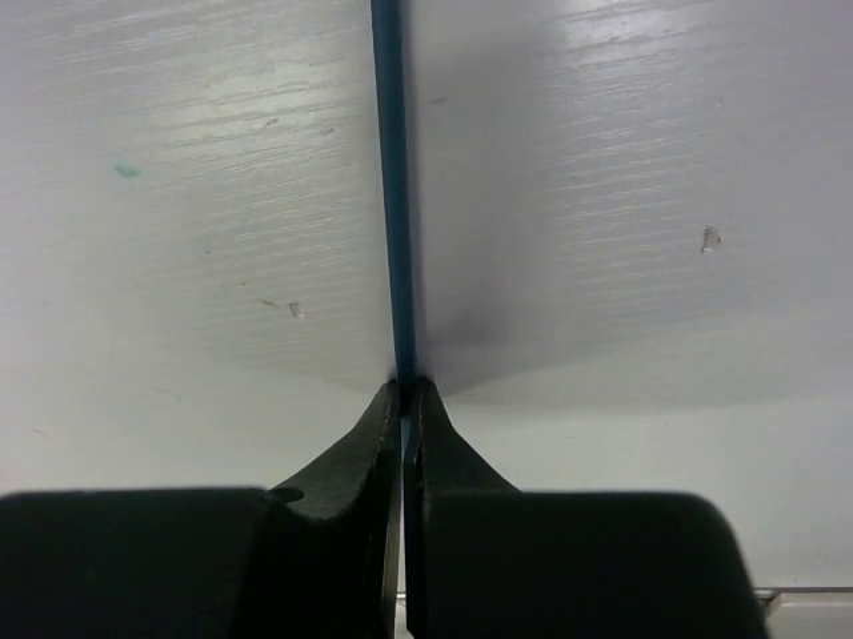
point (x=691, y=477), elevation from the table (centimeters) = 0.0
